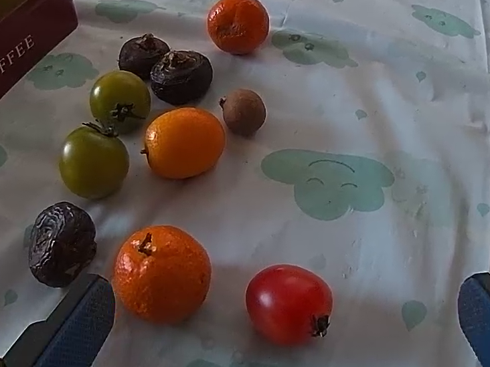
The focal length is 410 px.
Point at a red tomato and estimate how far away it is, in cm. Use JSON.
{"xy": [288, 303], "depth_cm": 14.6}
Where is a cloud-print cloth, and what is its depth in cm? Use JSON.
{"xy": [466, 115], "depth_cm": 25.8}
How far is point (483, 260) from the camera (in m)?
0.187
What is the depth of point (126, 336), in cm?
15.5
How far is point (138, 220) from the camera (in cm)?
19.3
